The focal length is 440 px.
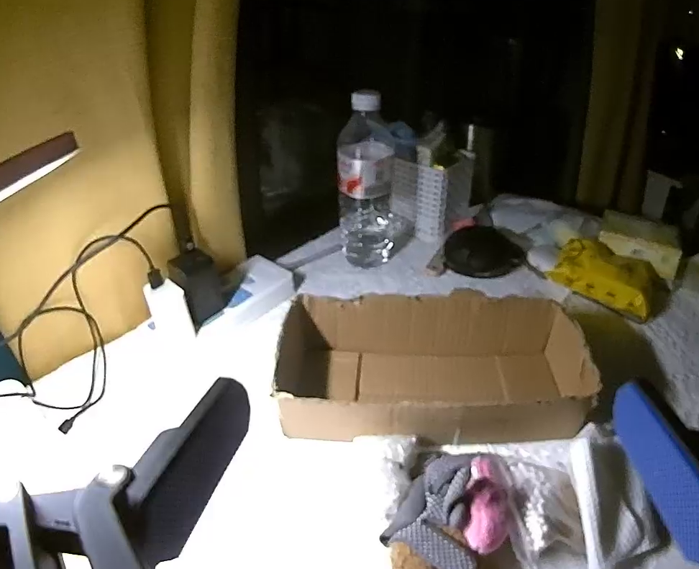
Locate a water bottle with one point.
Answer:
(367, 184)

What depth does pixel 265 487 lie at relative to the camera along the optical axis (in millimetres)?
323

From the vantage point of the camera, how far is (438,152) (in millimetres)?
570

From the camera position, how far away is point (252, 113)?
52.2cm

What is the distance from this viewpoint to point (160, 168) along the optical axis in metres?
0.38

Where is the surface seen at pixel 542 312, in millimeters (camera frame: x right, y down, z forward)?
(189, 30, 405)

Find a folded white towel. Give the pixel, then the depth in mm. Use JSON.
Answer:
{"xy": [605, 504], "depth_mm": 242}

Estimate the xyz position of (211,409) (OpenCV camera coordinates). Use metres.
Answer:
(-0.033, 0.029, 0.097)

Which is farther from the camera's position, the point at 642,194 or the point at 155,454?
the point at 642,194

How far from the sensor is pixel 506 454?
0.34m

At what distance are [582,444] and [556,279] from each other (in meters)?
0.28

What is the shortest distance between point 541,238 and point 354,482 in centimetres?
44.0

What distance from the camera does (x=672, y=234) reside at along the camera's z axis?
1.607 ft

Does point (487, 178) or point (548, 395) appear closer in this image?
point (548, 395)

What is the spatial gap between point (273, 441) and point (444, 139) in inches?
17.28

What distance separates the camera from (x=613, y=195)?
91.0 centimetres

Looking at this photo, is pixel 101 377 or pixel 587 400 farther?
pixel 101 377

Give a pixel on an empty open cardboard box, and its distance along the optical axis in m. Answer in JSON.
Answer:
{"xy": [432, 371], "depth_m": 0.421}

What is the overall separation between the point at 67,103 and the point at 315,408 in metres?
0.31

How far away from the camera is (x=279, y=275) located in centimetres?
52.6
